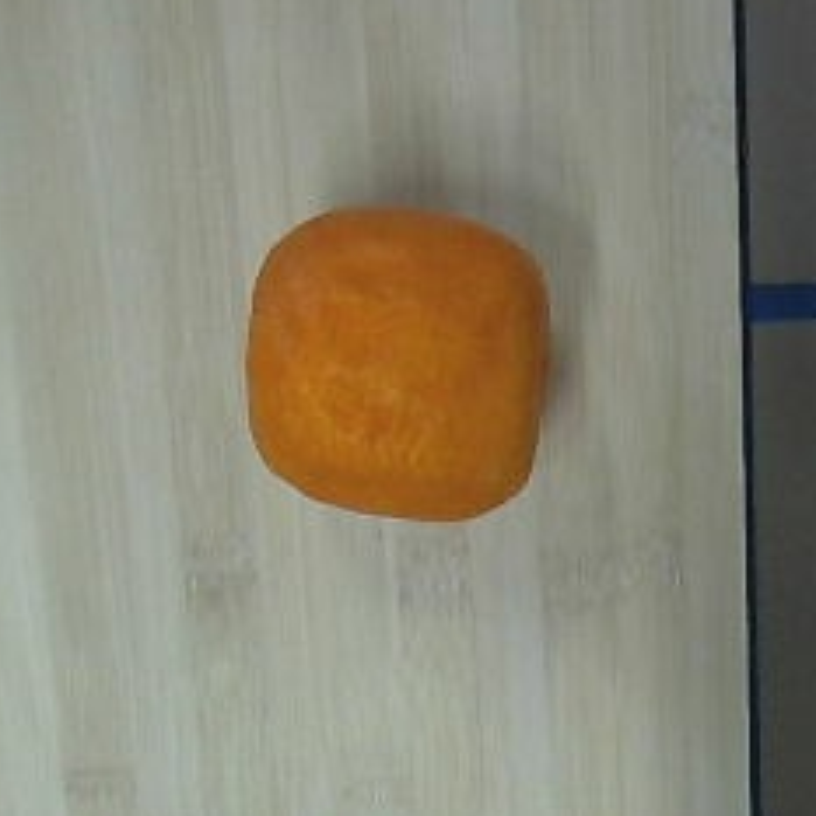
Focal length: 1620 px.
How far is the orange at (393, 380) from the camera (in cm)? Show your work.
Physical size ≈ 6.8 cm
Edges: (377, 511), (415, 212)
Apparent size = √((415 − 377)² + (511 − 212)²) = 301 px
Distance from the camera = focal length × physical size / apparent size = 1620 × 6.8 / 301 = 36.6 cm
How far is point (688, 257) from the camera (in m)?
0.421
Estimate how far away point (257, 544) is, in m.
0.439
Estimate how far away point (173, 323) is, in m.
0.424
